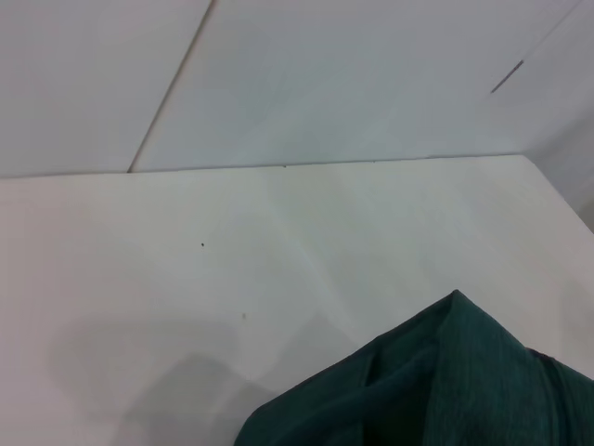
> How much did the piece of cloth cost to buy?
I can't tell what the cloth cost, since nothing in the photo shows a price.
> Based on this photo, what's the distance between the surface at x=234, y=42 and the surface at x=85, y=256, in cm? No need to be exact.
16 centimetres
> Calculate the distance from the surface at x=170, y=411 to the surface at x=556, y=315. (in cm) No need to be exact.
45 centimetres
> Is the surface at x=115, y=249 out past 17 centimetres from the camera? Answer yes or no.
Yes
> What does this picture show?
It shows a folded piece of dark green fabric at the bottom right, on or in front of a pale surface with a few dark specks, with whitish panels or walls behind it.
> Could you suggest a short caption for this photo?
Dark green fabric bunched up against a plain pale surface.
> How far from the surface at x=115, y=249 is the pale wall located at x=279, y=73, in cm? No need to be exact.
16 centimetres
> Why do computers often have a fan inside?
A fan moves air over the hot parts, such as the processor, to keep them from overheating.
